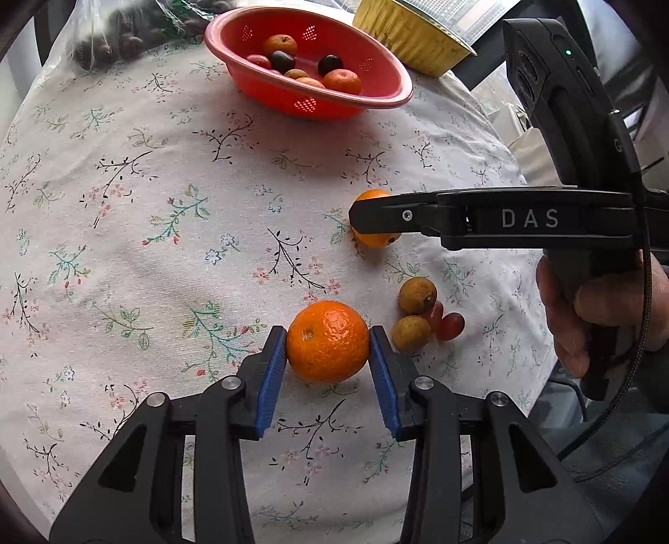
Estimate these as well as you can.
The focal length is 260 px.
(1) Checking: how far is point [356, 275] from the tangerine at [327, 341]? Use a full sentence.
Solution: Point [356, 275] and the tangerine at [327, 341] sit about 7.9 centimetres from each other.
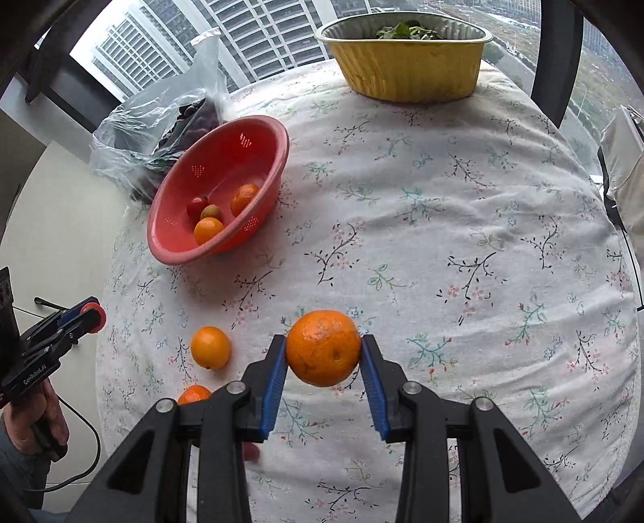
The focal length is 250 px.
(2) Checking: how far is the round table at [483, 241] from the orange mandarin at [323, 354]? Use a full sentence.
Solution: The round table at [483, 241] and the orange mandarin at [323, 354] sit about 16.2 centimetres from each other.
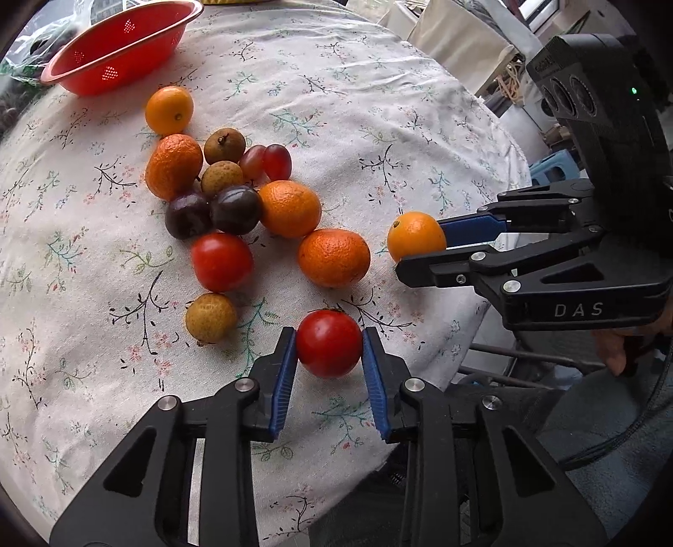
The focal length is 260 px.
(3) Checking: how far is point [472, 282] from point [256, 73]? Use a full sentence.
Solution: Point [472, 282] and point [256, 73] sit about 25.4 centimetres from each other.
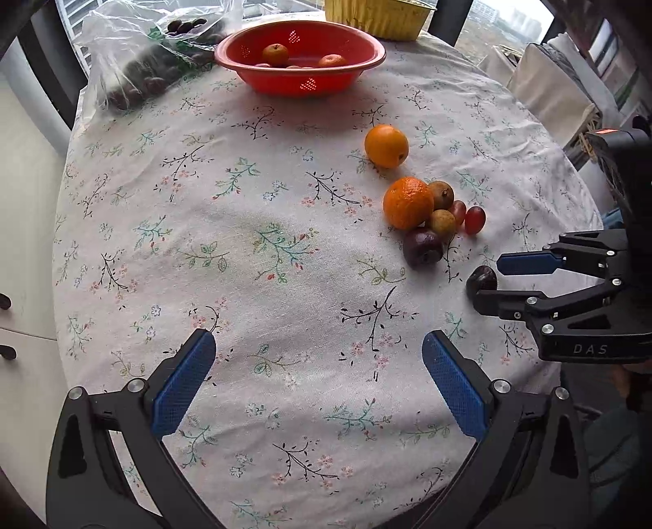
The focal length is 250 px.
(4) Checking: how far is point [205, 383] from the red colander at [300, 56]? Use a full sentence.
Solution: Point [205, 383] and the red colander at [300, 56] sit about 39.4 centimetres from each other.
